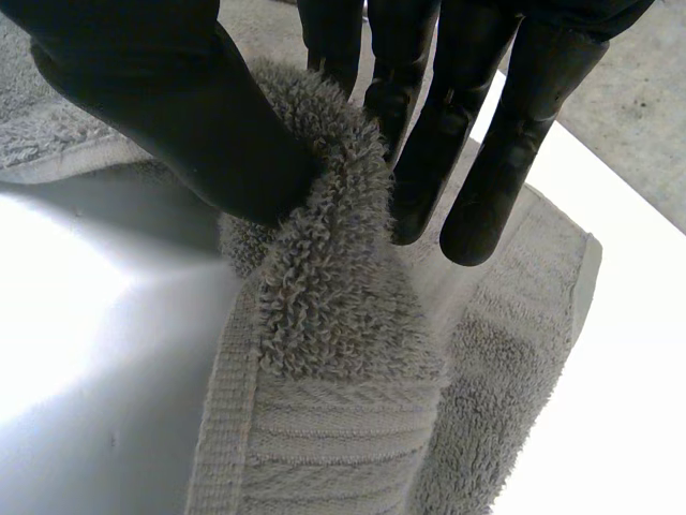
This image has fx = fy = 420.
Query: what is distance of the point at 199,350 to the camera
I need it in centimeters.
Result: 15.1
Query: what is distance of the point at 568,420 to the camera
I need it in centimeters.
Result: 21.4
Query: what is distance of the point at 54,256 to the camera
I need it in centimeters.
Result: 14.8
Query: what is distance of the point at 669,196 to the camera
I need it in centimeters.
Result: 53.4
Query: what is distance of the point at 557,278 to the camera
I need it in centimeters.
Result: 28.5
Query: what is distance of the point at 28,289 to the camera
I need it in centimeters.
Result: 13.8
